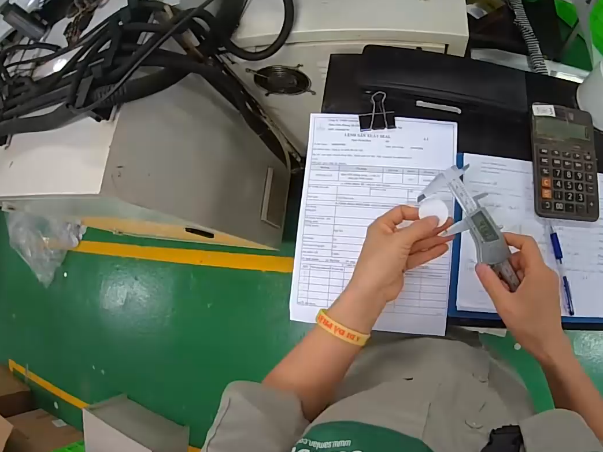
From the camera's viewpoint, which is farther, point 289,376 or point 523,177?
point 523,177

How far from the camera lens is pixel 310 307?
0.469 meters

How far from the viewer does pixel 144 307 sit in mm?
1495

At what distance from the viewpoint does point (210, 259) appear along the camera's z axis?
1376mm

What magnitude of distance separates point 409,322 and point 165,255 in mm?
1244

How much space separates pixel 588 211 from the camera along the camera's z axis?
1.235 ft

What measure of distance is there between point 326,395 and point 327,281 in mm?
171

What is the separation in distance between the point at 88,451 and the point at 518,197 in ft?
5.882

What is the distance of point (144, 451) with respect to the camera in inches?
39.19

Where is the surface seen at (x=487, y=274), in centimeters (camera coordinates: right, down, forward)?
(19.1, 4.9, 33.1)

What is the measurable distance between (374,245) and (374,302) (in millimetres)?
57

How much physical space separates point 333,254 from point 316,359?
0.170 metres

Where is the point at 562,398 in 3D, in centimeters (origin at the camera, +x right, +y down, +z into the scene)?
(25.4, 17.2, 25.3)

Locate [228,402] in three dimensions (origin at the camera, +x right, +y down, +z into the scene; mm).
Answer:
(-73, 160, 298)

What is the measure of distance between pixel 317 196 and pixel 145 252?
1260 mm

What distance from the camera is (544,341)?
27.6 cm

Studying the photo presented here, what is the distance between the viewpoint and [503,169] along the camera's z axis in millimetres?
434

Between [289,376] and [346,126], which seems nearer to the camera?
[289,376]

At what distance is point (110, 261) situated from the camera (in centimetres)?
162.3

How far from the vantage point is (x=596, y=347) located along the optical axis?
96.5cm
